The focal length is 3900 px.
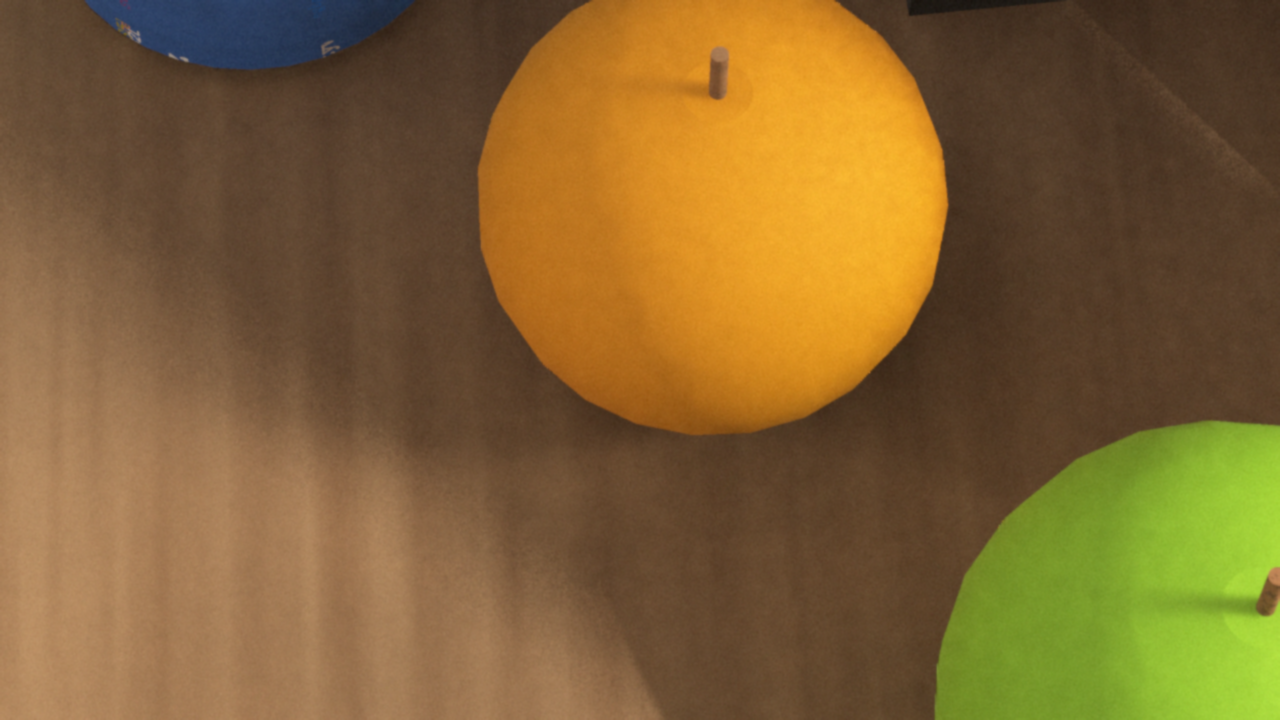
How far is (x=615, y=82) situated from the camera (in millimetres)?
541

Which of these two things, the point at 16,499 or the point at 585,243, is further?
the point at 16,499

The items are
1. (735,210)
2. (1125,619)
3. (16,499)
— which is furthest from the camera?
(16,499)

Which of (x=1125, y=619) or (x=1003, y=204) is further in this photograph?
(x=1003, y=204)

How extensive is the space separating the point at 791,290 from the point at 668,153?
0.083ft

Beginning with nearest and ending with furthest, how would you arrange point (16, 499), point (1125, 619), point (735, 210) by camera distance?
point (1125, 619) → point (735, 210) → point (16, 499)

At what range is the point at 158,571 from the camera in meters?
0.573

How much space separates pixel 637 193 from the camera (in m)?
0.535

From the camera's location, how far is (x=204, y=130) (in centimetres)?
60.6

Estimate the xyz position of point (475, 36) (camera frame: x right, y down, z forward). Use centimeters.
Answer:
(-2.6, -5.1, 61.4)

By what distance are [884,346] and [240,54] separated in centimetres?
11.6

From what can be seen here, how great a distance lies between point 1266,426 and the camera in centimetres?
52.5

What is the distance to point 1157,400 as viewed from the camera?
1.927ft

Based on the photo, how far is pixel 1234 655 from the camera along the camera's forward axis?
1.614ft

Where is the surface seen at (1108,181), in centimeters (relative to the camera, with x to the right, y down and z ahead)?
(7.3, -2.8, 60.4)

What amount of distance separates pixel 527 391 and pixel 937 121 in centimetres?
7.9

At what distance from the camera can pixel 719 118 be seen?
53.6cm

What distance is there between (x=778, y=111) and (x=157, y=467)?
11.3 centimetres

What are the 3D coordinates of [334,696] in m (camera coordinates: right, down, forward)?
(-0.044, 0.049, 0.565)

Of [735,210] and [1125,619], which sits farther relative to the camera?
[735,210]

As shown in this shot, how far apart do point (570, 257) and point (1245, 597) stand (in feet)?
0.352

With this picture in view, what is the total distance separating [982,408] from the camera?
0.586m

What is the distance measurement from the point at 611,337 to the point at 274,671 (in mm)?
73
